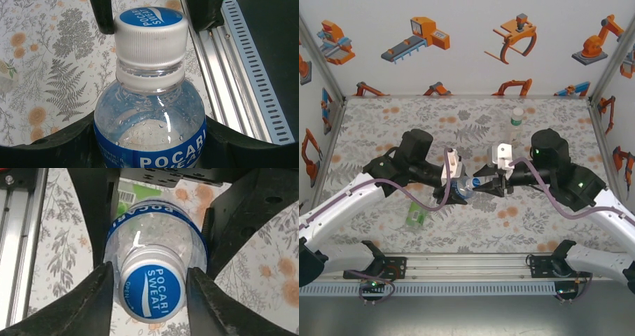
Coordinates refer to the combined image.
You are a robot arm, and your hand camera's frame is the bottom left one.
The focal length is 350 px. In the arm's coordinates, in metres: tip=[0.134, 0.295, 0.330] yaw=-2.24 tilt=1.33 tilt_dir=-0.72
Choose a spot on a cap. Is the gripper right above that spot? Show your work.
Cap: at (153, 288)
Going straight down, the gripper lands at: (149, 273)
Error right in the image ≈ 0.002 m
Error up in the image ≈ -0.006 m
Image right, in the arm's axes = (cos(yaw), sin(yaw)) = (cos(-2.24), sin(-2.24)) = (-0.620, -0.784)
Image up, in the arm's axes = (-sin(yaw), cos(yaw)) = (0.784, -0.620)
Move = error right × image right + error up × image up = 0.002 × (-0.620, -0.784) + (-0.006) × (0.784, -0.620) = (-0.006, 0.002) m
Goal = tip + move = (0.134, 0.295) + (-0.006, 0.002) = (0.128, 0.297) m
Length of the move = √((-0.006)² + 0.002²) = 0.006 m
Lined up (within 0.02 m)? 0.006 < 0.02, so yes
